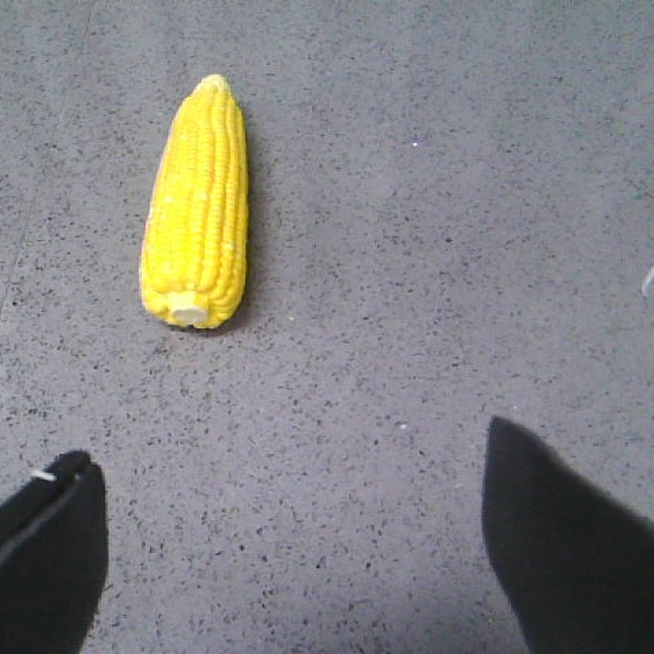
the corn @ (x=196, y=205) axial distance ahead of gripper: 23cm
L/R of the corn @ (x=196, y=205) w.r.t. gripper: Left
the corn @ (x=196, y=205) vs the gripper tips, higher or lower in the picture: Higher
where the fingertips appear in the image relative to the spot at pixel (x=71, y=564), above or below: Above
